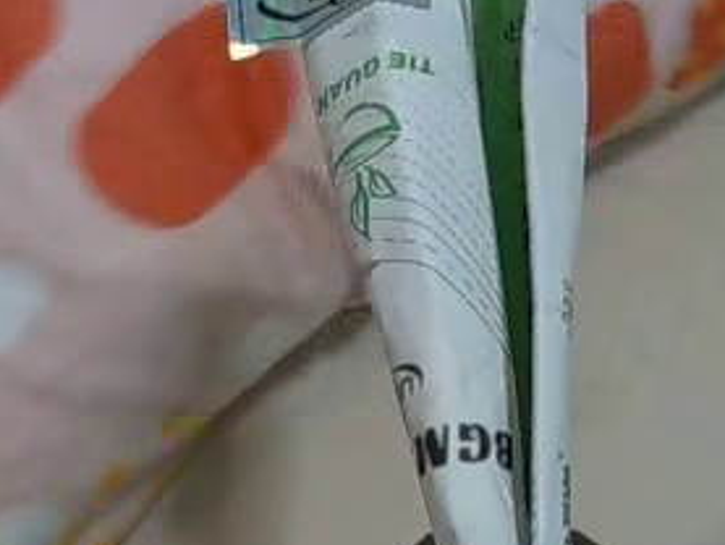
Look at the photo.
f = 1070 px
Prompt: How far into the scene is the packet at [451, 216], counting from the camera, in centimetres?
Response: 9.1 cm

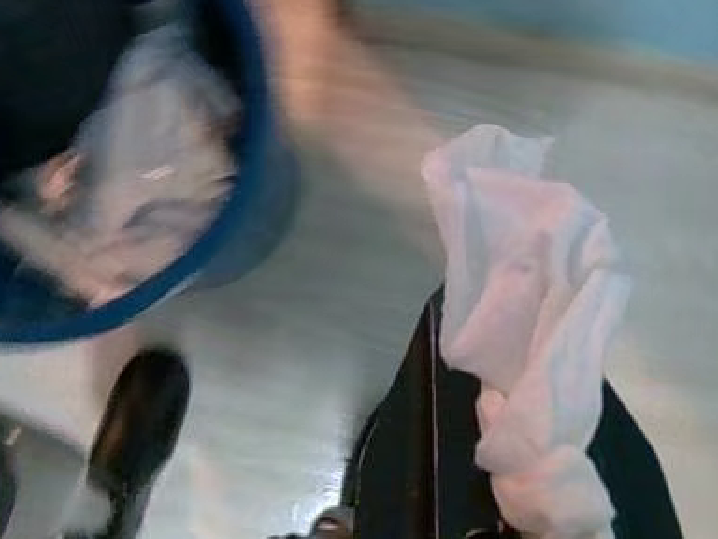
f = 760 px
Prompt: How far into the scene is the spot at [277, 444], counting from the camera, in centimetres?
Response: 69.3 cm

